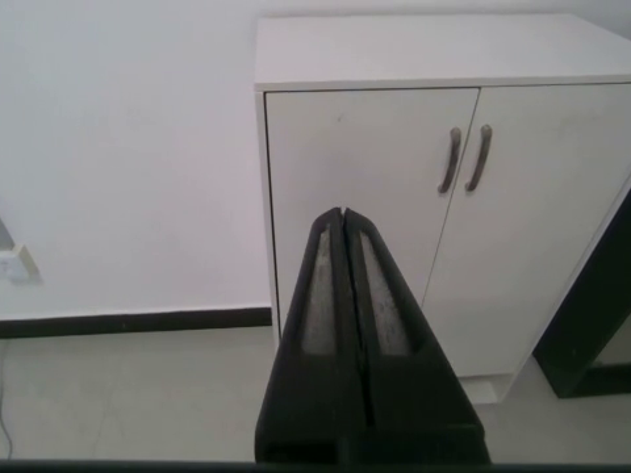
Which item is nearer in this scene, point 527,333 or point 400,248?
point 400,248

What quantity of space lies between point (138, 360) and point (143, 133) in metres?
0.608

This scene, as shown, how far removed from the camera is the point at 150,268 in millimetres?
1017

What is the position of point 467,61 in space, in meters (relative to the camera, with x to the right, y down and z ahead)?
(0.186, -0.215, 0.533)

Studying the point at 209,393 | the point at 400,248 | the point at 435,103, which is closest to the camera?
the point at 435,103

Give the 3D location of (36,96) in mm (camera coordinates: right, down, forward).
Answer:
(-485, -243, 736)

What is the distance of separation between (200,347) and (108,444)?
0.298 metres

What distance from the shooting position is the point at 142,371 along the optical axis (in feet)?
3.526

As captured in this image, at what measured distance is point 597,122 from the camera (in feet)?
1.795

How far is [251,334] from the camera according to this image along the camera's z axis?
116.1 cm

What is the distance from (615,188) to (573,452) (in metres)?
0.685

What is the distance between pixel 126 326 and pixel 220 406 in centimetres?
33.8

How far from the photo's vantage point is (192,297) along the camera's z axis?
1.094 meters

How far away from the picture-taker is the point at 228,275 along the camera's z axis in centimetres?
105.7

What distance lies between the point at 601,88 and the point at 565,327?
64.4 centimetres

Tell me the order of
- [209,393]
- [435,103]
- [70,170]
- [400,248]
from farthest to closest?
1. [209,393]
2. [70,170]
3. [400,248]
4. [435,103]

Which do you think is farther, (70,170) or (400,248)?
(70,170)

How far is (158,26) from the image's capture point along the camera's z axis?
686mm

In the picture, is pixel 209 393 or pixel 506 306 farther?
pixel 209 393

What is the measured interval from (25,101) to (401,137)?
65.5 centimetres

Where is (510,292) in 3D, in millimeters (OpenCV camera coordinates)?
(340, 98, 755)

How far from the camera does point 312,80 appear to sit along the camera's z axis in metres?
0.470

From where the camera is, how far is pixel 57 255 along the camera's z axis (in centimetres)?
96.6
